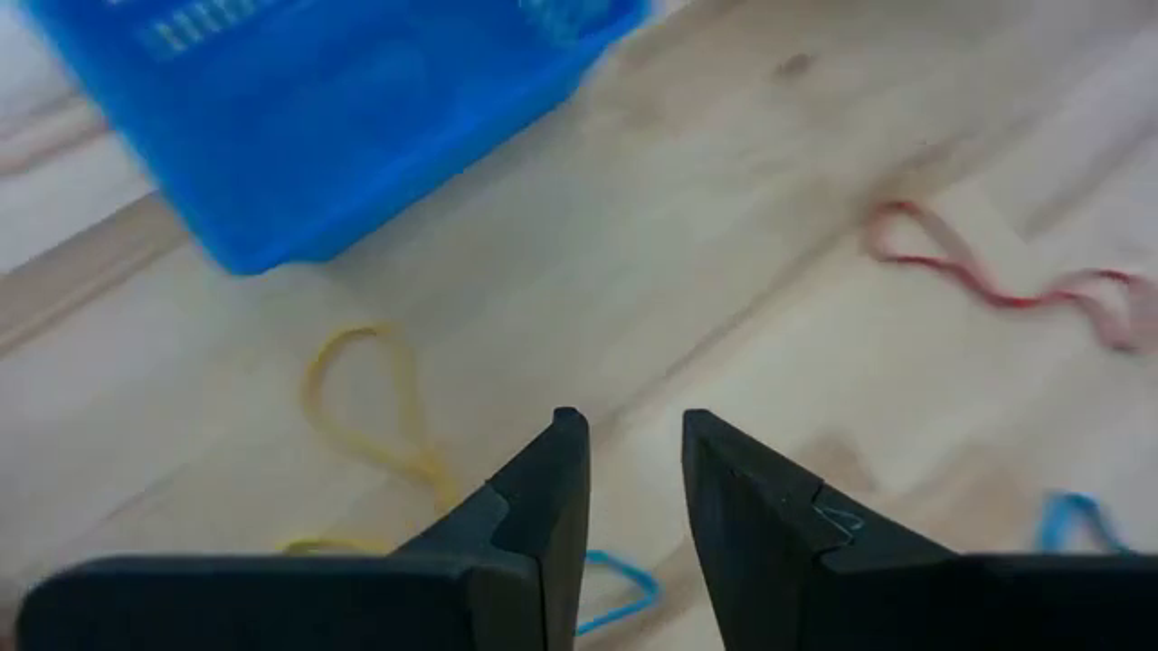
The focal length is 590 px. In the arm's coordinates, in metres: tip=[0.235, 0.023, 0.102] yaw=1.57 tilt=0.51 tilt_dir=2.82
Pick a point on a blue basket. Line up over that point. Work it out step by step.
Blue basket: at (344, 127)
Spot straight below the gripper: (558, 422)
Gap right in the picture: about -0.082 m
Gap up in the picture: about 0.110 m
Picture right, in the arm's axes = (cos(yaw), sin(yaw)) = (cos(1.57), sin(1.57)) = (0.001, 1.000)
Picture up, in the arm's axes = (-sin(yaw), cos(yaw)) = (-1.000, 0.001)
Move = gap right * picture right + gap up * picture up = -0.082 * (0.001, 1.000) + 0.110 * (-1.000, 0.001) = (-0.110, -0.082) m
New position = tip + move = (0.235, 0.023) + (-0.110, -0.082) = (0.125, -0.059) m
Length of the move = sqrt((-0.110)^2 + (-0.082)^2) = 0.137 m
Lined up to begin with (within 0.02 m)? 0.137 >= 0.02, so no
